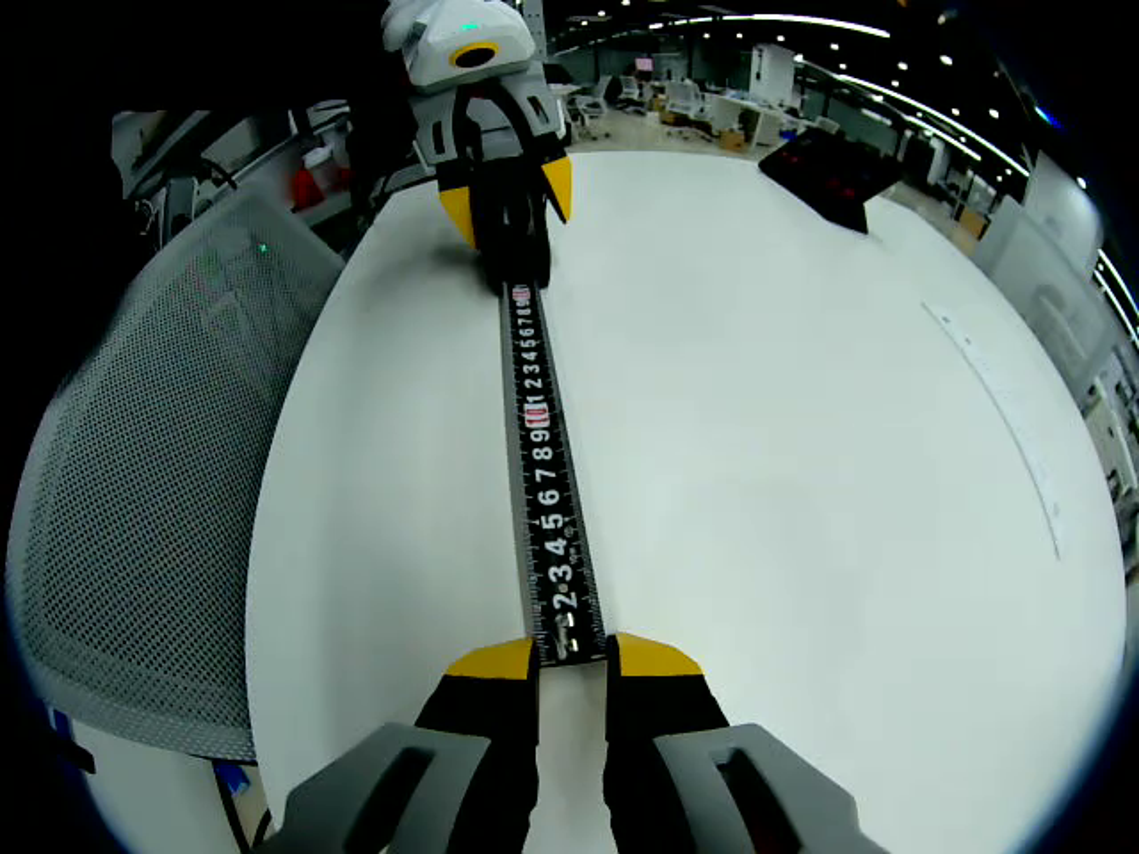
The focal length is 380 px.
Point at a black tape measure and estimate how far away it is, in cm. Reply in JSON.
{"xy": [566, 627], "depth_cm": 11.6}
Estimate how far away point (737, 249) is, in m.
0.258
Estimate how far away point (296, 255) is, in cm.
27.3
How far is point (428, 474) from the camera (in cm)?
16.1
